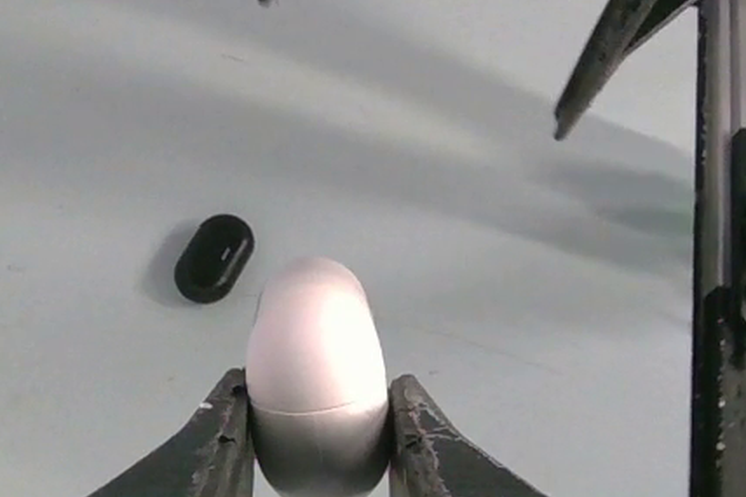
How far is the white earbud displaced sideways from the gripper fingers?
Left 0.2 cm

